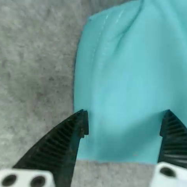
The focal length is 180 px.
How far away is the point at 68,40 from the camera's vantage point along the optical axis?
0.106m

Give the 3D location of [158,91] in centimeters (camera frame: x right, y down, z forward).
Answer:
(4.4, -0.1, 11.9)

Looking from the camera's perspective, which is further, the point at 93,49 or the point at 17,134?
the point at 17,134

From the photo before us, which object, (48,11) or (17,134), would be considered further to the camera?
(17,134)

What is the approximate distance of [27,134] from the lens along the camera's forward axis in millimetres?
144

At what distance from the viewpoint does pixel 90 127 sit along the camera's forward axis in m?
0.132

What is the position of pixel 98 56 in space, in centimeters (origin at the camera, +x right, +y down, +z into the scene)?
(0.3, -2.3, 10.8)

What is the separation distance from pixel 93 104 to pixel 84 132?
2.0 centimetres

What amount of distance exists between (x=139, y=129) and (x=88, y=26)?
3.20 inches

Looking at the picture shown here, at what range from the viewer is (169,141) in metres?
0.092

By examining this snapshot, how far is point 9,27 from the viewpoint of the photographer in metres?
0.105

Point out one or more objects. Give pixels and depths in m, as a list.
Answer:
- worktop (23, 58): 0.113 m

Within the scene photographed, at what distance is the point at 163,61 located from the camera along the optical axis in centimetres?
10.9

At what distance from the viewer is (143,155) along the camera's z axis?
14.1 cm

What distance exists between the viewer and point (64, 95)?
0.124 m

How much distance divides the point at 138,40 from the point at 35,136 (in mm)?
107

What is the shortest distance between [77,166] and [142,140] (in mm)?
64
